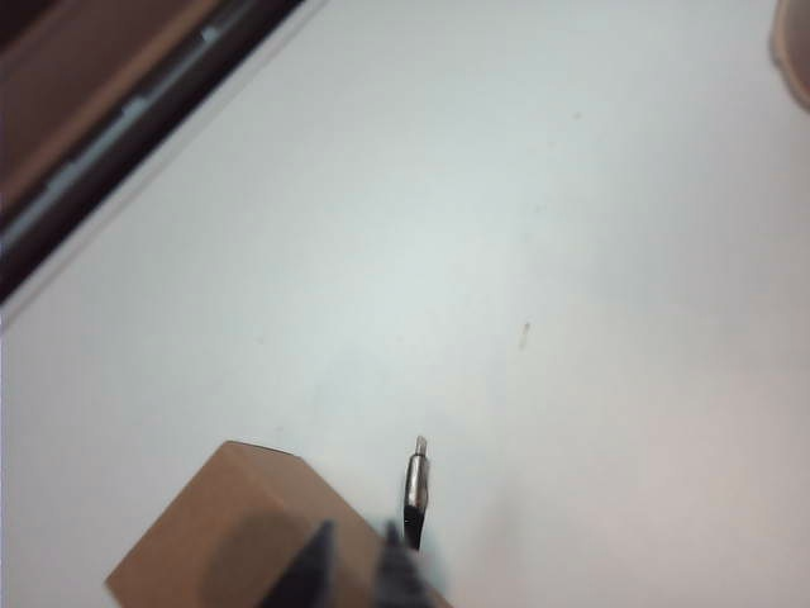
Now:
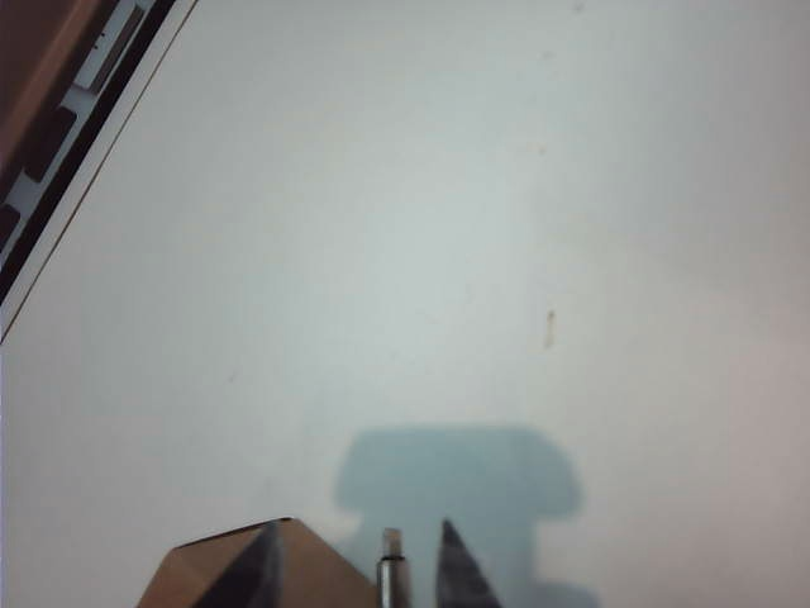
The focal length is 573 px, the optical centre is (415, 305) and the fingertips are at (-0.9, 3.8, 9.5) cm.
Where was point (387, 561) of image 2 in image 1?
[418, 456]
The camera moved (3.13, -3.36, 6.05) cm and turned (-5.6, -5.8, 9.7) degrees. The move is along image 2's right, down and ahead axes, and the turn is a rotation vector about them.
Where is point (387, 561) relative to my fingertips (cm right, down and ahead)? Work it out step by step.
Same point in image 1: (418, 456)
Lens distortion: small
With the camera's turn undone = (418, 456) rotated by (5.6, 5.8, -9.7) degrees = (496, 391)
Shift in y = 391 - 561 = -170 px
Pixels from centre = 391 - 305 = 86 px
Depth = (focal length × move down - pixels from centre × move ahead) / shift = (573 × (-3.36) - 86 × 6.05) / (-170) = (-1925.28 - 520.3) / (-170) = -2445.58 / (-170) = 14.4 cm
Right of the camera = (x - centre x) × depth / focal length = (387 - 415) × 14.4 / 573 = -0.7 cm
Down from the camera = (y - centre y) × depth / focal length = (561 - 305) × 14.4 / 573 = 6.4 cm
From the fingertips = (right, down, depth) - fingertips = (-0.7, 6.4, 14.4) - (-0.9, 3.8, 9.5) = (0.2, 2.6, 4.9) cm
Would closing now pinch that exact spot? no
